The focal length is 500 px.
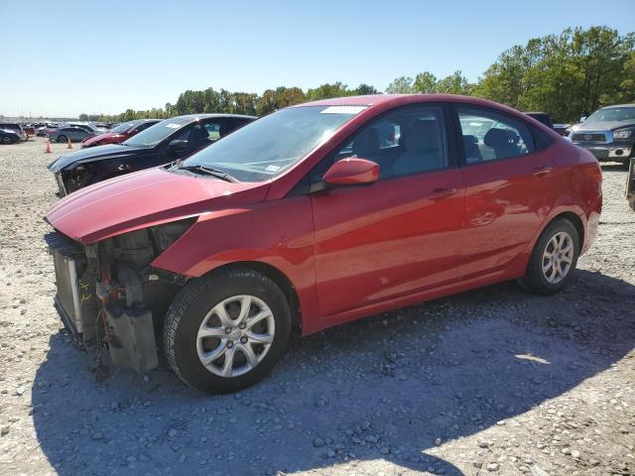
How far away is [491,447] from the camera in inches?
99.2

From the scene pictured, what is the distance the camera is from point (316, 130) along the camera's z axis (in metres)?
3.45

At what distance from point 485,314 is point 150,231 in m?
2.76

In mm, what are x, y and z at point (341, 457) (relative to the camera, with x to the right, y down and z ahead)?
(120, 1083, 2451)

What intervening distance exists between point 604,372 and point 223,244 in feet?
8.57

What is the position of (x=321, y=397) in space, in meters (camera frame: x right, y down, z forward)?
(0.03, 0.95, 2.97)

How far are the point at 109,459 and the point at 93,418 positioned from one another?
41 centimetres

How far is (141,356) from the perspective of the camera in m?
2.81

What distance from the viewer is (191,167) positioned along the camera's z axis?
3.71 metres

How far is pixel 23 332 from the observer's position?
3.80 m

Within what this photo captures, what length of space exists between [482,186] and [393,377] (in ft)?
5.27

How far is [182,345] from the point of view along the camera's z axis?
2768 mm

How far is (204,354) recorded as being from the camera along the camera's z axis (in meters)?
2.87

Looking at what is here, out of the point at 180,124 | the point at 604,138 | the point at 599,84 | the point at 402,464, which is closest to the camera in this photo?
the point at 402,464

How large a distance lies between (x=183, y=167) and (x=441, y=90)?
237ft

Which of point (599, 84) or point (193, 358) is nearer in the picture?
point (193, 358)

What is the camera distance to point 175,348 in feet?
9.05

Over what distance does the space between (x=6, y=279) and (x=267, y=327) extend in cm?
338

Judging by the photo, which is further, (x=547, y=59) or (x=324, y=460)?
(x=547, y=59)

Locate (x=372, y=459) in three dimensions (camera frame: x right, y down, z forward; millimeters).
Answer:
(269, 1083, 2430)

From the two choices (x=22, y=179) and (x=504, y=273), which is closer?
(x=504, y=273)

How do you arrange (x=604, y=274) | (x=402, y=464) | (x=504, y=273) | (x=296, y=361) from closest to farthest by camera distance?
(x=402, y=464)
(x=296, y=361)
(x=504, y=273)
(x=604, y=274)

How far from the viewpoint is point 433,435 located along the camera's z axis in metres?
2.61
